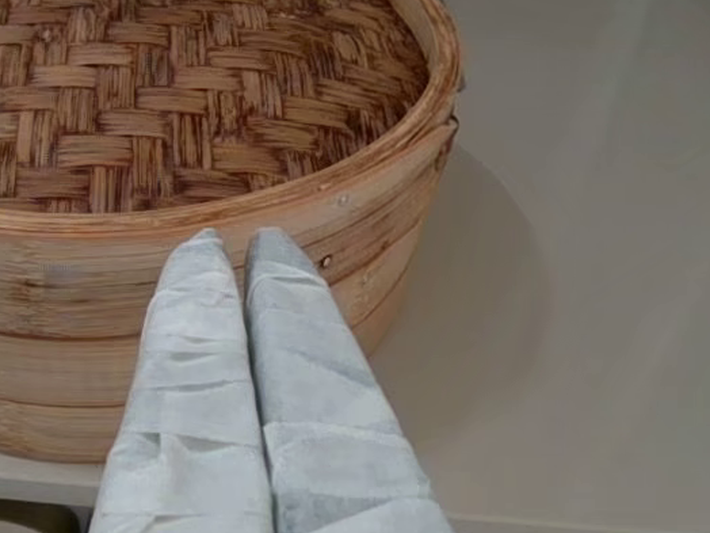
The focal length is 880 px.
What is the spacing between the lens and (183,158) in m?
0.302

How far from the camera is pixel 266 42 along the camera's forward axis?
36.1 cm

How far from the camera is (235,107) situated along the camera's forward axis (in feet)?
1.072

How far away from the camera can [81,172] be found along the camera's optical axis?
0.954 feet

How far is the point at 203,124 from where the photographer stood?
1.040ft

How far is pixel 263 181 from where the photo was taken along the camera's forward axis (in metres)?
0.303

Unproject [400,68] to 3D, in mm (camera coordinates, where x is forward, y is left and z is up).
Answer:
(370, -16, 80)

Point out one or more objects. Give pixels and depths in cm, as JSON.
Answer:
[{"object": "bamboo steamer lid", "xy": [103, 65], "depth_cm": 33.2}]

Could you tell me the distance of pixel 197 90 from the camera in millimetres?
331

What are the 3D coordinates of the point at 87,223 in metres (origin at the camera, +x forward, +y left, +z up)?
(0.260, 0.081, 0.013)

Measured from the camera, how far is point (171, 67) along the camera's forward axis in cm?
33.8
